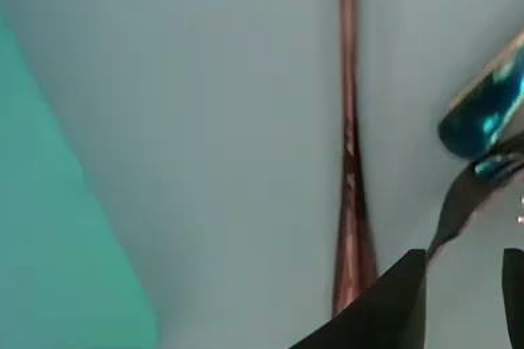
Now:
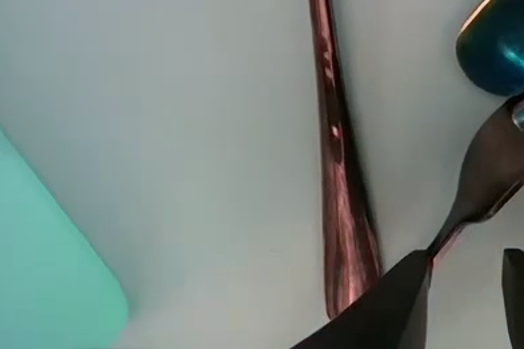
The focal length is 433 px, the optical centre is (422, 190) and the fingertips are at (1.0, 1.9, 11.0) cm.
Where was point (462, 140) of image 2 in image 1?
[440, 191]
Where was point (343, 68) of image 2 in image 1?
[360, 139]
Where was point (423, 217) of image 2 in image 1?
[411, 244]
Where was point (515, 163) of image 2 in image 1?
[474, 200]
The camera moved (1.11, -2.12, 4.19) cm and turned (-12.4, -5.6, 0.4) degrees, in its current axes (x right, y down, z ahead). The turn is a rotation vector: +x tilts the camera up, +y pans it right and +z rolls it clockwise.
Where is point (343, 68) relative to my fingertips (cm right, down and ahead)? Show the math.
Same point in image 1: (360, 139)
Lens distortion: small
With the camera's turn undone = (360, 139) rotated by (12.4, 5.6, -0.4) degrees = (400, 41)
Disparity in x = 400 - 343 = 57 px
Pixels from centre = 400 - 422 = -22 px
Depth = (focal length * move right - pixels from centre * move ahead) / disparity = (433 * 1.11 - (-22) * 4.19) / 57 = (480.63 - (-92.18)) / 57 = 572.81 / 57 = 10.0 cm
Right of the camera = (x - centre x) * depth / focal length = (343 - 422) * 10.0 / 433 = -1.8 cm
Down from the camera = (y - centre y) * depth / focal length = (68 - 190) * 10.0 / 433 = -2.8 cm
Offset = (right, down, depth) - fingertips = (-1.8, -2.8, 10.0) - (1.0, 1.9, 11.0) = (-2.8, -4.7, -1.0) cm
Between the fingers? no
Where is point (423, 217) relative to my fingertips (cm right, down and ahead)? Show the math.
Same point in image 1: (411, 244)
Lens distortion: small
With the camera's turn undone = (411, 244) rotated by (12.4, 5.6, -0.4) degrees = (454, 150)
Disparity in y = 150 - 217 = -67 px
Pixels from centre = 150 - 190 = -40 px
Depth = (focal length * move down - pixels from centre * move ahead) / disparity = (433 * (-2.12) - (-40) * 4.19) / (-67) = (-917.96 - (-167.6)) / (-67) = -750.36 / (-67) = 11.2 cm
Right of the camera = (x - centre x) * depth / focal length = (423 - 422) * 11.2 / 433 = 0.0 cm
Down from the camera = (y - centre y) * depth / focal length = (217 - 190) * 11.2 / 433 = 0.7 cm
Offset = (right, down, depth) - fingertips = (0.0, 0.7, 11.2) - (1.0, 1.9, 11.0) = (-1.0, -1.2, 0.2) cm
Between the fingers? maybe
